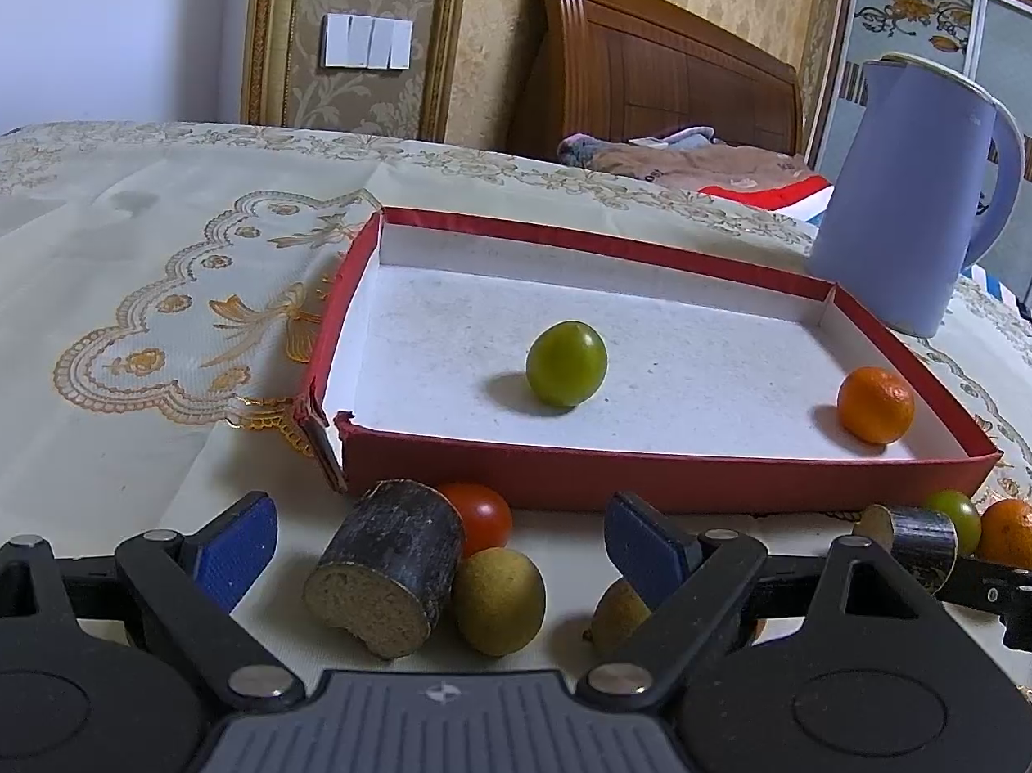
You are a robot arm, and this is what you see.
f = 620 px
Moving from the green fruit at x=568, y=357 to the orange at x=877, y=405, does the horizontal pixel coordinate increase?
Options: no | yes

yes

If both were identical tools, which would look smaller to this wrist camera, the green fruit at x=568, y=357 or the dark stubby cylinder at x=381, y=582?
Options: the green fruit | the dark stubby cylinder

the green fruit

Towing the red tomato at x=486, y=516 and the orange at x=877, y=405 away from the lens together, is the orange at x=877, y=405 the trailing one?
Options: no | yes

no

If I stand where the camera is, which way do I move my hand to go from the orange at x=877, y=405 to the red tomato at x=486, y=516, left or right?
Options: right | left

left

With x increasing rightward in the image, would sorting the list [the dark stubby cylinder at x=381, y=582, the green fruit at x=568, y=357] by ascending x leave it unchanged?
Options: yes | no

yes

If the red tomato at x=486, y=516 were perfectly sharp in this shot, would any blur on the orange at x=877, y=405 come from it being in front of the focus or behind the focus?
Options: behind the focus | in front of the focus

behind the focus

